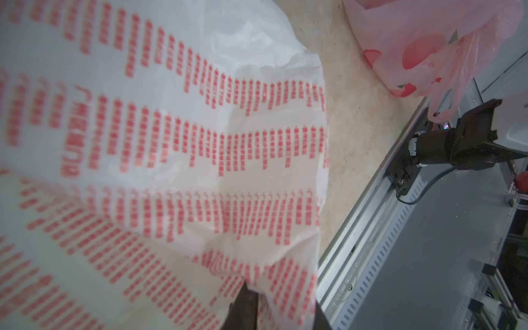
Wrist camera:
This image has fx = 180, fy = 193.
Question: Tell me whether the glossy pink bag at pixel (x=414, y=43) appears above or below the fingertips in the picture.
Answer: Above.

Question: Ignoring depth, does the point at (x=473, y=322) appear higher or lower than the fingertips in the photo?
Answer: Lower.

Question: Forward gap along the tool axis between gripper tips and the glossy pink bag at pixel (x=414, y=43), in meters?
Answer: Around 0.261 meters.

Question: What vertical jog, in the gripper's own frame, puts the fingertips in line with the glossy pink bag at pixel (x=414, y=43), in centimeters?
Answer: Up 12.6 centimeters.

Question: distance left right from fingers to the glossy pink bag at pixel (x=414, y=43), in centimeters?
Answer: Right 21.3 centimeters.

